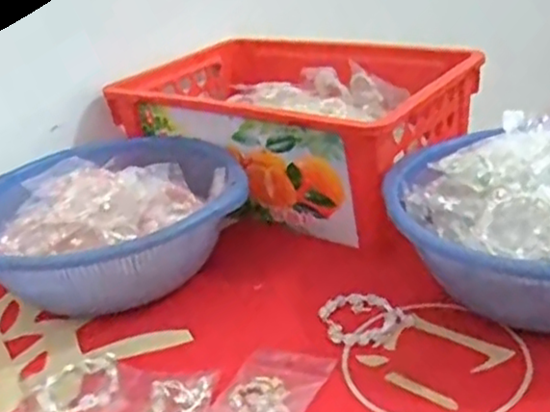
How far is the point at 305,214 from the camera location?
2.250 ft

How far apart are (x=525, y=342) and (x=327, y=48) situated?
0.440 meters

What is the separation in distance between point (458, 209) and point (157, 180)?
27.7cm

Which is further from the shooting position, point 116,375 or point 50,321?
point 50,321

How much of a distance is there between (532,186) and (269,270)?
0.878 ft

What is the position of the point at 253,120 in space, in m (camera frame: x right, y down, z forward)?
(-0.021, -0.083, 0.667)

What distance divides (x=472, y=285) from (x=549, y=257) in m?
0.059

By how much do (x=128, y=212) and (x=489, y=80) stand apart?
2211 mm

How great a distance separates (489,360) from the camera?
51.1 centimetres

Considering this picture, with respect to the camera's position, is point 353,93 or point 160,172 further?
point 353,93

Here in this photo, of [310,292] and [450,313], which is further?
[310,292]

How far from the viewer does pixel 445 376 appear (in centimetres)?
50.5

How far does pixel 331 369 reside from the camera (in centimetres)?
52.0

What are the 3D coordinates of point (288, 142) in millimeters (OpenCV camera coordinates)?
(13, -60, 654)

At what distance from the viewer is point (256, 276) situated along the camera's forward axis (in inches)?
25.85

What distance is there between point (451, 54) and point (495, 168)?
0.255 m

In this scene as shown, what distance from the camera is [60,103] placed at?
0.880 metres

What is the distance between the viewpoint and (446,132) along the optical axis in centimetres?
73.6

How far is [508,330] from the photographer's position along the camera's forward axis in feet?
1.741

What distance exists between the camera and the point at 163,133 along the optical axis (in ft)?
2.480

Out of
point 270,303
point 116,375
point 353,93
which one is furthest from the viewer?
point 353,93

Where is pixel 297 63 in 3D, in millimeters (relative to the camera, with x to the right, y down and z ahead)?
(27, -177, 844)

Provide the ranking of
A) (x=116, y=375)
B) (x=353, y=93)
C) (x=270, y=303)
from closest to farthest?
1. (x=116, y=375)
2. (x=270, y=303)
3. (x=353, y=93)
